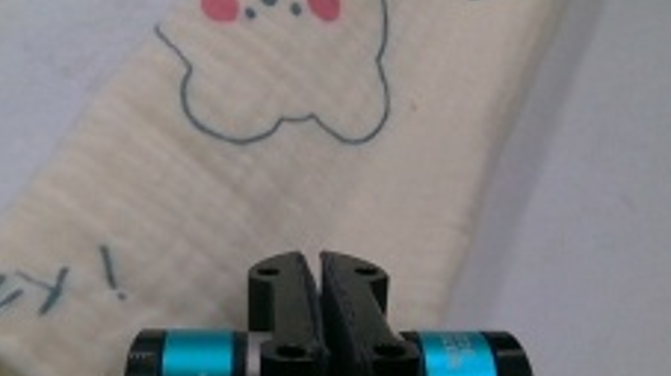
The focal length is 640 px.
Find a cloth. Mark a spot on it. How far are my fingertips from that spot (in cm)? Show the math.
Where the fingertips would meet: pixel (303, 321), depth ≈ 11.4 cm
Cloth: pixel (294, 128), depth ≈ 13.1 cm
Ahead = object depth - fingertip depth = 13.1 - 11.4 = 1.7 cm
Right of the fingertips ≈ 0.0 cm
Down from the fingertips ≈ -3.8 cm
Distance = sqrt(ahead^2 + right^2 + down^2) = sqrt(1.7^2 + 0.0^2 + (-3.8)^2) = 4.2 cm
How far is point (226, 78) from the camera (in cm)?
12.8
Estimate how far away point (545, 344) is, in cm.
12.8
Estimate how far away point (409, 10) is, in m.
0.163
